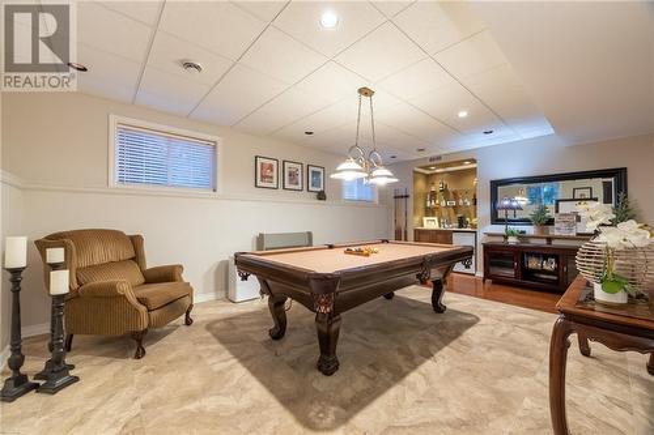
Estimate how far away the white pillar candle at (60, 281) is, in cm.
193.8
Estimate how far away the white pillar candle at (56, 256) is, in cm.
195.1
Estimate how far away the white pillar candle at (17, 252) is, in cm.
181.5
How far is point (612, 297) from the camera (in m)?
1.25
